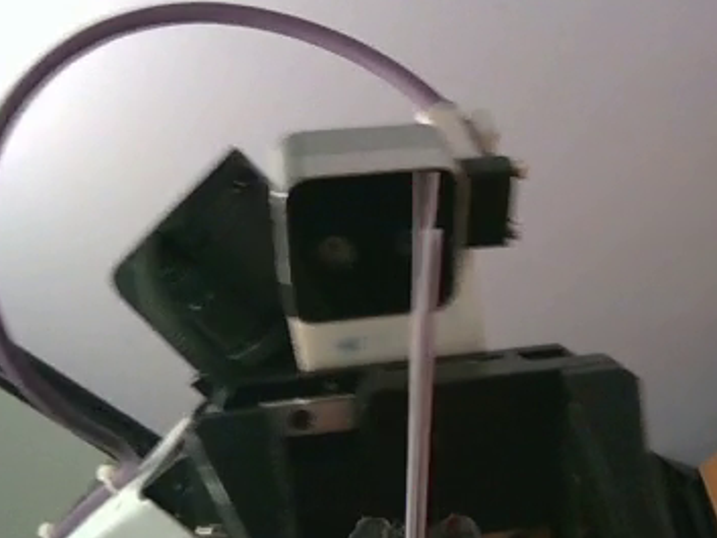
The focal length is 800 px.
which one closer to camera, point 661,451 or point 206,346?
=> Point 206,346.
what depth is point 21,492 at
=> Approximately 35.9 inches.
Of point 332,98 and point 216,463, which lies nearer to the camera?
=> Point 216,463.
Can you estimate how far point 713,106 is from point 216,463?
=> Approximately 20.8 inches.
